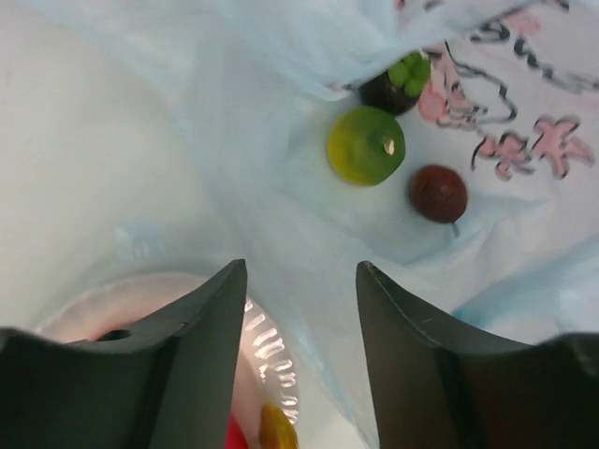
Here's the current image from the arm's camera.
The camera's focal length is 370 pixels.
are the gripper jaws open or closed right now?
open
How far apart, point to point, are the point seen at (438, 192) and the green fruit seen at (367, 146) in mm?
99 millimetres
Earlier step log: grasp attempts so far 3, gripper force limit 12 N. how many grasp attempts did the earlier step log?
The earlier step logged 3 grasp attempts.
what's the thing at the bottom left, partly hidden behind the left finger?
a round pinkish-white dish with items in it
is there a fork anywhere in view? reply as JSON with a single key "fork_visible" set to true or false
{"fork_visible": false}
